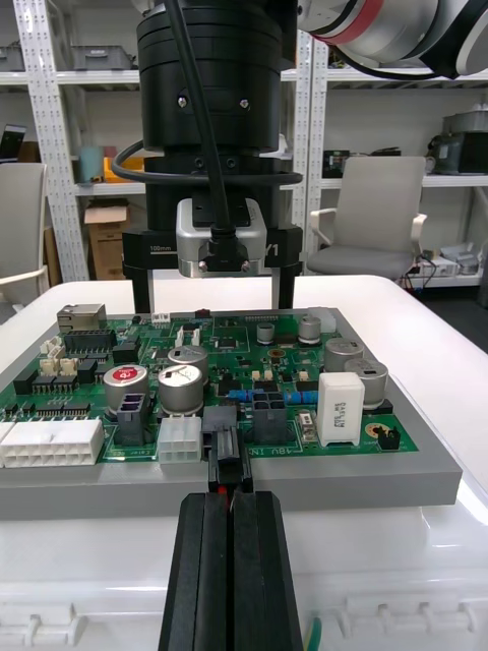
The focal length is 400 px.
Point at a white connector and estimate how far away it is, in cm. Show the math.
Position in the image: (180, 440)
Opposite edges: (157, 440), (203, 438)
Span in the image = sqrt((203 - 157)^2 + (440 - 438)^2) = 46 px
Real span ≈ 1.6 cm
Distance from the camera = focal length * real span / span in the image = 400 * 1.6 / 46 = 13.9 cm
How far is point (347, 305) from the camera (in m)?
0.713
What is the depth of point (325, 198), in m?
2.429
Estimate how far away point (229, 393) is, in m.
0.178
